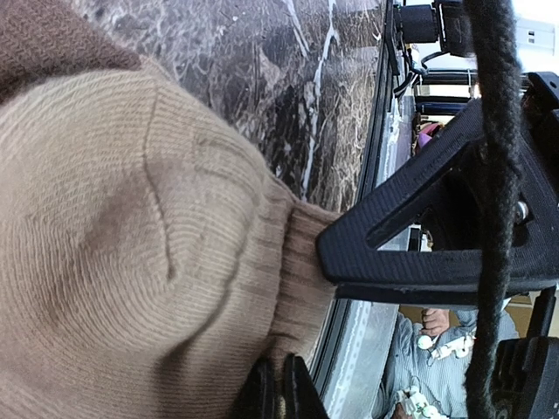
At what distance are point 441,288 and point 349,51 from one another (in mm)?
171

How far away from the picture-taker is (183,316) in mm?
61

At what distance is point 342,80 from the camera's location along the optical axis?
0.560 feet

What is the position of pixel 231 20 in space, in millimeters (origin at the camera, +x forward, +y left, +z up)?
(78, 12, 58)

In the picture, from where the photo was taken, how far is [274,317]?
0.09 m

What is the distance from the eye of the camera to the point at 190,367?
6.6 centimetres

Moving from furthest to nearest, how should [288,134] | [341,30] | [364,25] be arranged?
[364,25]
[341,30]
[288,134]

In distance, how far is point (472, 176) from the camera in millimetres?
86

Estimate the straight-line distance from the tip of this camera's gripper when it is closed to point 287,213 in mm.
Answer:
52

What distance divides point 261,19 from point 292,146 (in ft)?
0.17

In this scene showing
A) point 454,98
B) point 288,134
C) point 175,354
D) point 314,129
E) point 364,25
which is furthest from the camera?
point 454,98

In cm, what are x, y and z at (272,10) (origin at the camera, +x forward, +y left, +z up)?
(9.6, 0.0, 7.5)

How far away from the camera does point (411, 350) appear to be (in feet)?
2.68

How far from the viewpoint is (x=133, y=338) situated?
0.05 m

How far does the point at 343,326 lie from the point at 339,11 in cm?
22.3

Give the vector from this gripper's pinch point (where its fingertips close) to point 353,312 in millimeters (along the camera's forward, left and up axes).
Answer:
(132, -62, -28)

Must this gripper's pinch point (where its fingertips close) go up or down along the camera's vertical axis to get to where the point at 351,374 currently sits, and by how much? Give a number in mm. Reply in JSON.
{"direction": "down", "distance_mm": 100}

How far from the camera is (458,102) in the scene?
67.1 centimetres

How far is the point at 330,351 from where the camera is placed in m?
0.19

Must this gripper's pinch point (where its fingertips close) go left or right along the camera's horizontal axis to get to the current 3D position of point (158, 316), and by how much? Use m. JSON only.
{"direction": "left", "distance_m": 0.025}

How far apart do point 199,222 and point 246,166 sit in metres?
0.02

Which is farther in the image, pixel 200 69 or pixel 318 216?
pixel 318 216

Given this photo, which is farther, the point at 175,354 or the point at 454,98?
the point at 454,98

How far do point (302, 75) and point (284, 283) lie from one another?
0.285ft

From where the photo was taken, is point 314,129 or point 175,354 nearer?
point 175,354

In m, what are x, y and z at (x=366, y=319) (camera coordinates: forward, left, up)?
(0.264, -0.090, -0.103)

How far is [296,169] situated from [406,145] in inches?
17.43
